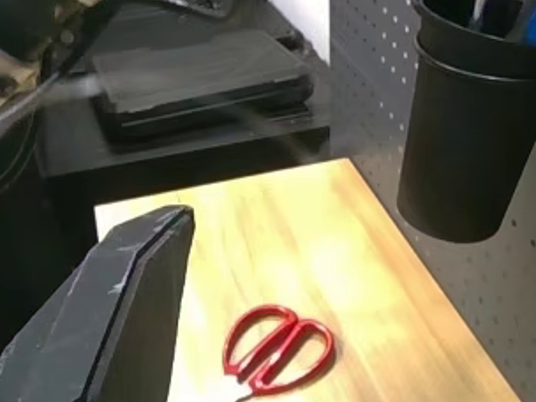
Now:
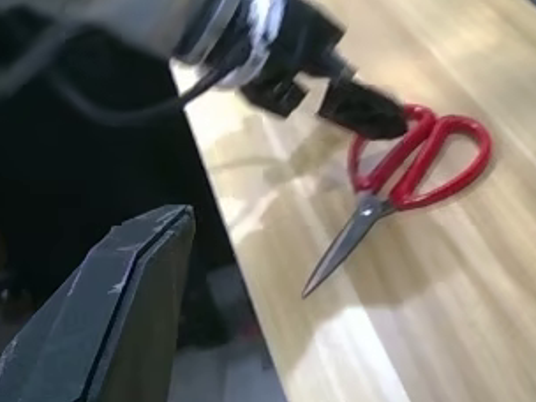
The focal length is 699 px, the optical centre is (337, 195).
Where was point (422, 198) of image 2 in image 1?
[274, 387]
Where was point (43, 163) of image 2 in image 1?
out of view
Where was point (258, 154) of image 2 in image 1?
hidden
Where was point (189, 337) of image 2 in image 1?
out of view
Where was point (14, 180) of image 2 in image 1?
out of view
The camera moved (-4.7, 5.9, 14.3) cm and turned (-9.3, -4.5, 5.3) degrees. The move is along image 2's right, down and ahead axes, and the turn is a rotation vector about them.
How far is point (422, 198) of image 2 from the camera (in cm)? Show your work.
Match in image 1: (274, 387)
Lens distortion: small
Without the rotation = (274, 387) rotated by (9.3, 4.5, -5.3) degrees = (342, 271)
Shift in x = 342 − 422 = -80 px
Pixels from centre = 342 − 337 = 5 px
Depth = (focal length × move right − pixels from centre × move ahead) / shift = (699 × (-4.7) − 5 × 14.3) / (-80) = (-3285.3 − 71.5) / (-80) = -3356.8 / (-80) = 42.0 cm
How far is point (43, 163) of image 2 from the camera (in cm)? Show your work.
Match in image 1: out of view, so can't triangulate
Depth ≈ 88.1 cm
